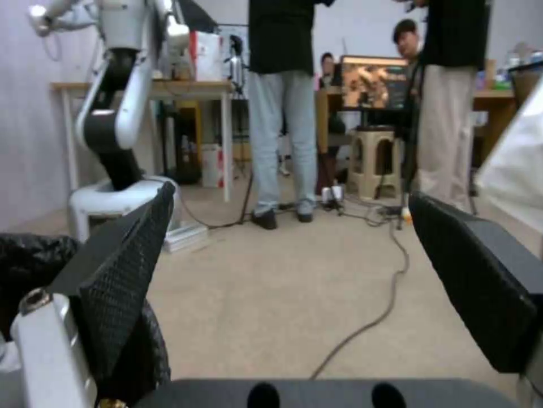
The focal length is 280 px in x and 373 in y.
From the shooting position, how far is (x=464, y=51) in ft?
4.261

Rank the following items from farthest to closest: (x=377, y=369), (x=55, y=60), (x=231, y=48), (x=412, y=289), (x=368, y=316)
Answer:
1. (x=231, y=48)
2. (x=55, y=60)
3. (x=412, y=289)
4. (x=368, y=316)
5. (x=377, y=369)

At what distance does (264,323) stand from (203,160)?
5.714 feet

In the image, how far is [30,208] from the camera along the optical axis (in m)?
1.761

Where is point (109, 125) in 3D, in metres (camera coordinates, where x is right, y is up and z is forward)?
(-0.705, 0.262, 1.201)

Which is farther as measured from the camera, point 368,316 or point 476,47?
point 476,47

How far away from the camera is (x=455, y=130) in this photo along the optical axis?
4.660 ft

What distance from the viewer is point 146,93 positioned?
4.610 feet

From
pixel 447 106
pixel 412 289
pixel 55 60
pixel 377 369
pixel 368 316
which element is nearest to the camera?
pixel 377 369

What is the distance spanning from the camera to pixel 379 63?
196.8cm

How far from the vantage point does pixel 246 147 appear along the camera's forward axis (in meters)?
3.745

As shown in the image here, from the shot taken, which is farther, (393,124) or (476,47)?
(393,124)

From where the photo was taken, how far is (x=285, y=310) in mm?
914

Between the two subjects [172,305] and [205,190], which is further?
[205,190]

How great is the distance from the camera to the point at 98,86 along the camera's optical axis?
1.320 meters

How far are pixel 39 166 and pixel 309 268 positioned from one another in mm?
1847

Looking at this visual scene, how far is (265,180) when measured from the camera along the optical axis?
151.6 centimetres

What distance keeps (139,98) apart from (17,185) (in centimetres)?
101.2

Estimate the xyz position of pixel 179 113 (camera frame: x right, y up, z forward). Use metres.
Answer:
(-0.945, 0.708, 2.834)

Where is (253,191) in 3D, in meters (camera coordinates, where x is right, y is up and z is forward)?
(-0.146, 0.086, 2.323)

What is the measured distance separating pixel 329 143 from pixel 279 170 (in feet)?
1.900

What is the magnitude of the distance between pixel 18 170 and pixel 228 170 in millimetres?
1297

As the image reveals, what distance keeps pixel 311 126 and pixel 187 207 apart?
96.1cm
